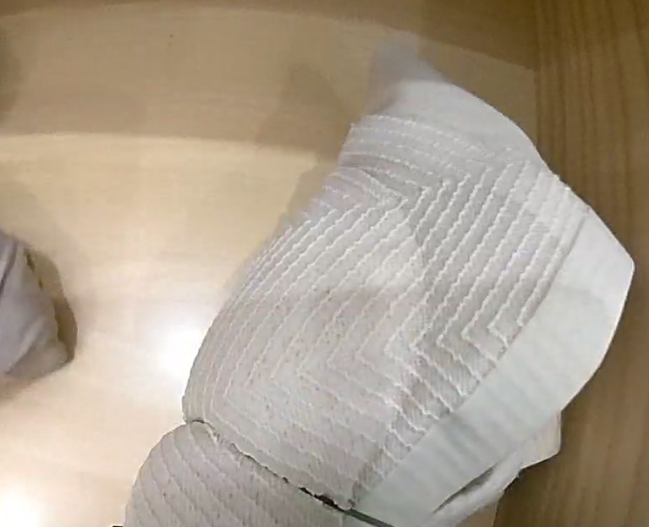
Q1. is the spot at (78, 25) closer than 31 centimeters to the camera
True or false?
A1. True

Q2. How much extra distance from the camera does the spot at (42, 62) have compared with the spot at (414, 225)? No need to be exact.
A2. 5 centimeters

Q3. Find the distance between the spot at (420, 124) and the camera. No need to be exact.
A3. 9 centimeters

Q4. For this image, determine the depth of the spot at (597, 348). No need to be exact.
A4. 7 centimeters

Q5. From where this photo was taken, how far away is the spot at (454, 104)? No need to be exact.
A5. 9 centimeters

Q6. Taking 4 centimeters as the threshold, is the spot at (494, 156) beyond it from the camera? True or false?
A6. True

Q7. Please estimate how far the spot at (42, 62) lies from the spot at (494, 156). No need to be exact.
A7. 13 centimeters

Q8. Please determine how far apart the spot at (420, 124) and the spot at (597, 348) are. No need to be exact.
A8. 5 centimeters

